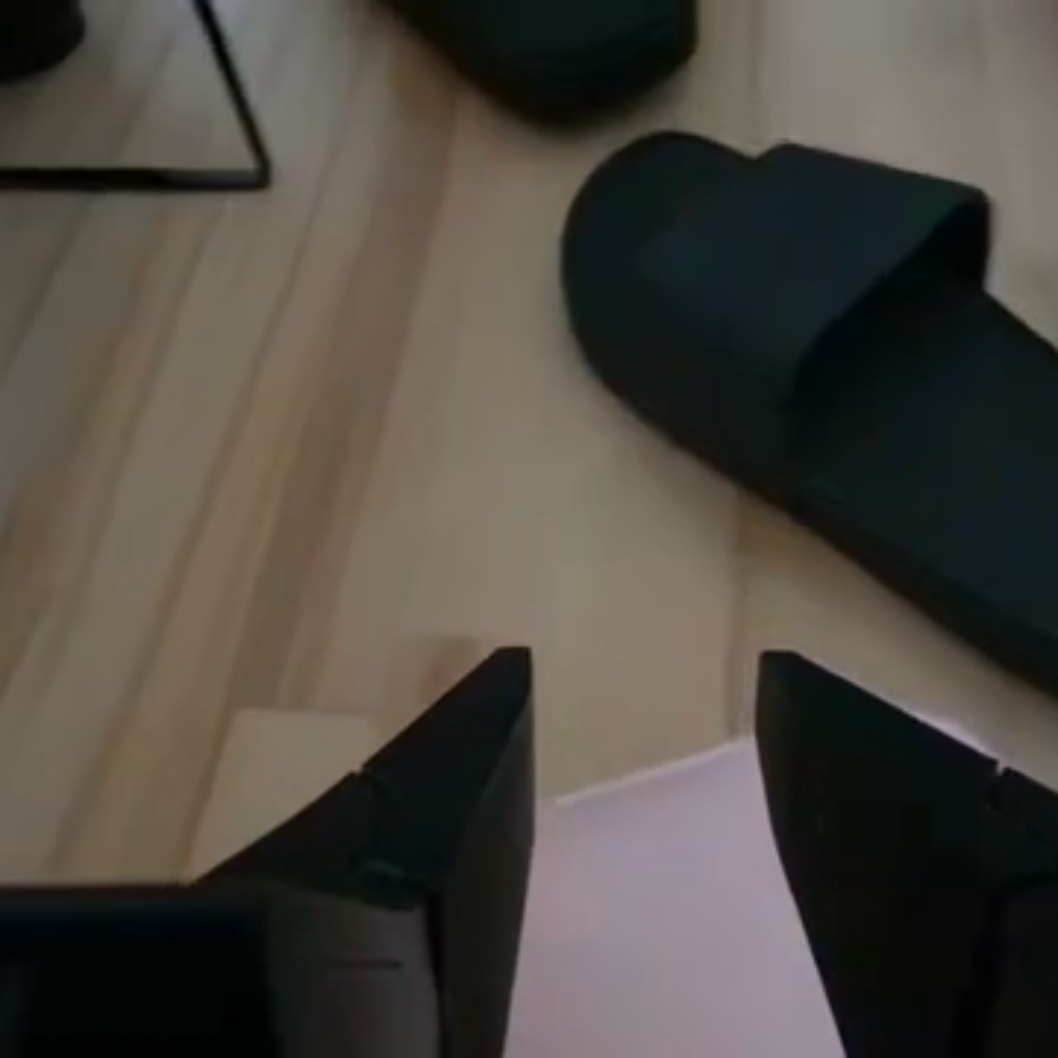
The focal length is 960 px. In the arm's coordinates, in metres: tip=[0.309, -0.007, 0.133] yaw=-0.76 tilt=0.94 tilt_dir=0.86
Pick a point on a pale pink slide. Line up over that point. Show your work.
Pale pink slide: pixel (671, 886)
Where the gripper would land: (652, 927)
Offset right in the picture ≈ 0.005 m
Offset up in the picture ≈ 0.010 m
Picture right, in the arm's axes = (cos(yaw), sin(yaw)) = (cos(-0.76), sin(-0.76)) = (0.725, -0.689)
Picture up, in the arm's axes = (-sin(yaw), cos(yaw)) = (0.689, 0.725)
Move = offset right × picture right + offset up × picture up = 0.005 × (0.725, -0.689) + 0.010 × (0.689, 0.725) = (0.011, 0.004) m
New position = tip + move = (0.309, -0.007) + (0.011, 0.004) = (0.320, -0.003) m
Distance to move = √(0.011² + 0.004²) = 0.012 m
Already lined up (within 0.02 m)? 0.012 < 0.02, so yes
